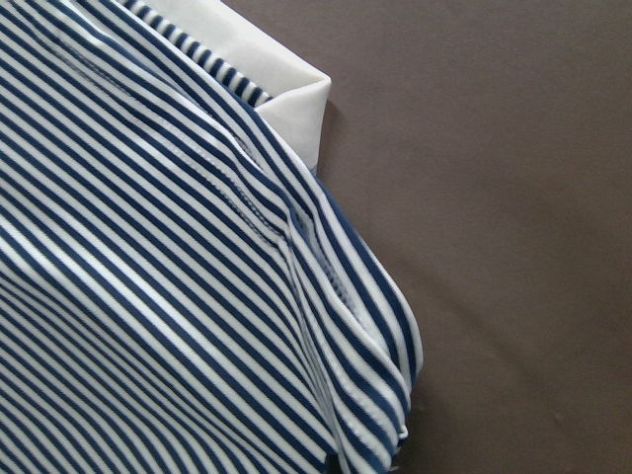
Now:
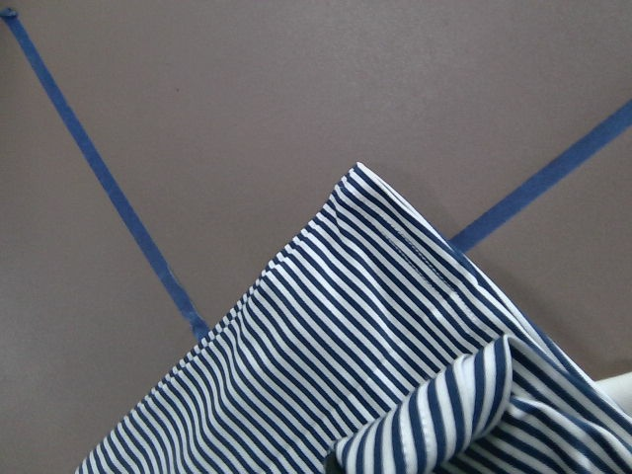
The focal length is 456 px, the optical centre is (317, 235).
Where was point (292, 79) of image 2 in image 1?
out of view
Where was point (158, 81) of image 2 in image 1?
out of view
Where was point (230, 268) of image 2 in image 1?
out of view
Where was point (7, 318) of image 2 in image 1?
out of view
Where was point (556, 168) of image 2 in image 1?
out of view
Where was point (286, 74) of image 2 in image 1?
out of view
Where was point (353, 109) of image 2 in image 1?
out of view
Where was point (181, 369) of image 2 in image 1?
out of view
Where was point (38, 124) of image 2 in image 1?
out of view
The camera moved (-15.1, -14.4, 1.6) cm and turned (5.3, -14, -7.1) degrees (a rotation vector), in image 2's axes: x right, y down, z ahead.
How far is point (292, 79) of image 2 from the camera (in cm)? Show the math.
In image 1: out of view, so can't triangulate
Estimated depth ≈ 27.2 cm
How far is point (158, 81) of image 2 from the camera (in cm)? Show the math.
In image 1: out of view, so can't triangulate
Estimated depth ≈ 29.9 cm
